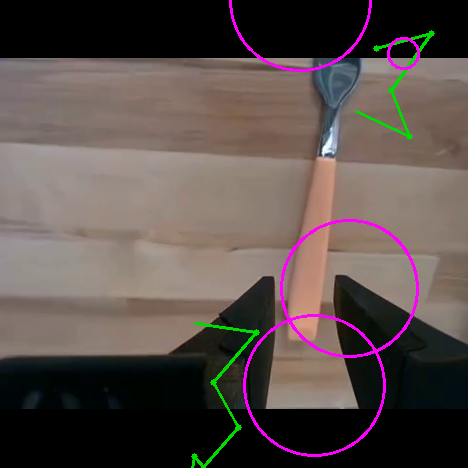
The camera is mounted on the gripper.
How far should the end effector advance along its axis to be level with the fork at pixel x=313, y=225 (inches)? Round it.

3

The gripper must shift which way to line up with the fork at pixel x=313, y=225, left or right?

right

